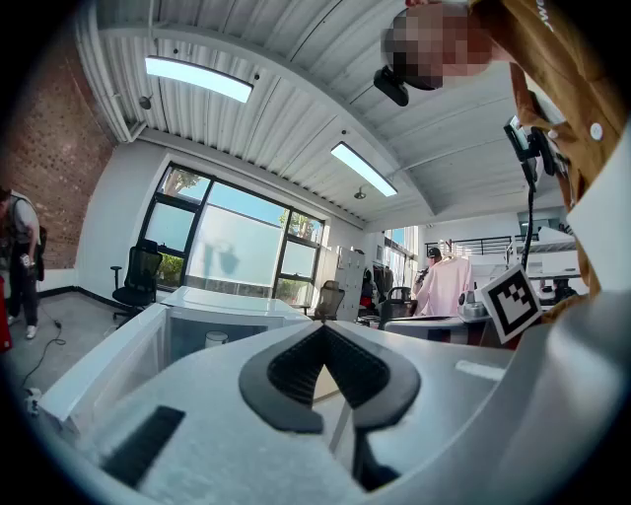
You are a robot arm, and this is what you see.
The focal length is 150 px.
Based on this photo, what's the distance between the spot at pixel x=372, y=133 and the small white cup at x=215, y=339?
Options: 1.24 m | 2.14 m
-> 2.14 m
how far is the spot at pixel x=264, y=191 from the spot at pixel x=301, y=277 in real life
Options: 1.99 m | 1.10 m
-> 1.99 m
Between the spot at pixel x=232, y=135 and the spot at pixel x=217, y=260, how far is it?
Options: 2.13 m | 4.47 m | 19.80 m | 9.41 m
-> 2.13 m
